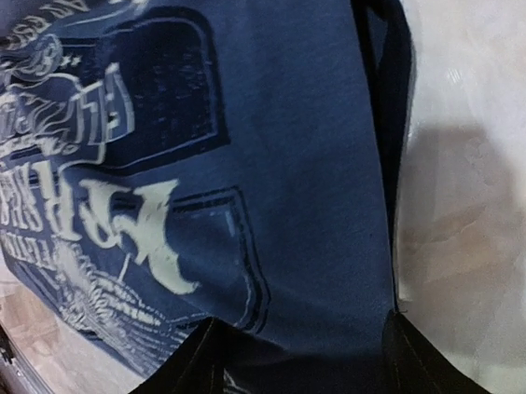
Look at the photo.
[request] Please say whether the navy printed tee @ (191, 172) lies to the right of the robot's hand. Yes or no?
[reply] No
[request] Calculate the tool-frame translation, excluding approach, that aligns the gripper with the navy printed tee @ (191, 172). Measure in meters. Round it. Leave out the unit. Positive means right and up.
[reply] (-0.04, 0.04)
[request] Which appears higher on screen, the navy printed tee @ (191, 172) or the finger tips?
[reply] The navy printed tee @ (191, 172)
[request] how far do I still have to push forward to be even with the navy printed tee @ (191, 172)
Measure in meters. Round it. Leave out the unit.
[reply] 0.03
